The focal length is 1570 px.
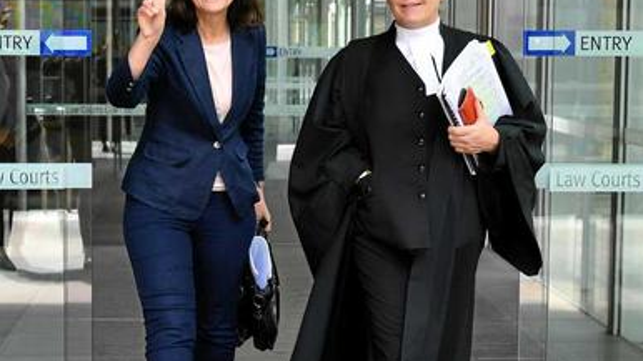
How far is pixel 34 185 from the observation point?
17.3ft

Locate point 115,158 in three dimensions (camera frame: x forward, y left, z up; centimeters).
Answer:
(1557, 205, 22)

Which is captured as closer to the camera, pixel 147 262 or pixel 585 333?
pixel 147 262

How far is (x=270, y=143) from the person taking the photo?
49.2 feet

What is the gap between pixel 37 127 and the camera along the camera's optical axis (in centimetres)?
531

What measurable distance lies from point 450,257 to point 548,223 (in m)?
1.30

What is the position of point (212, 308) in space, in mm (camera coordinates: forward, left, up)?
(5114, 355, -418)

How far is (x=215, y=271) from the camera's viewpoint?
5.06 metres

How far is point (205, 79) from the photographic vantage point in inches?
195

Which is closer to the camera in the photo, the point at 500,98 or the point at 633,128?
the point at 500,98

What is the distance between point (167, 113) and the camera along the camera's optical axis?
4.98m

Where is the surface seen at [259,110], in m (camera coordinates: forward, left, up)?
(5.19, 0.21, 0.23)

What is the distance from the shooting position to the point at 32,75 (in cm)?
526

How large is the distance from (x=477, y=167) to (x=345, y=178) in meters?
0.38

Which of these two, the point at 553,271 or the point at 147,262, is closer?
the point at 147,262

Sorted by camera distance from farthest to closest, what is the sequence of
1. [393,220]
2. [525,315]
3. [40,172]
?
[525,315] → [40,172] → [393,220]

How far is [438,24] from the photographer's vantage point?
4619 mm

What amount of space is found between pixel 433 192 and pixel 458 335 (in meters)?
0.46

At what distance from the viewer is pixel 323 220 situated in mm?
4572

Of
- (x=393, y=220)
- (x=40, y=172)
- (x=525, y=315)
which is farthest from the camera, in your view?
(x=525, y=315)

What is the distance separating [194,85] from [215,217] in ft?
1.40

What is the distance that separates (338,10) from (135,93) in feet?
34.1

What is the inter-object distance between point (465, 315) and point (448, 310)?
64 mm
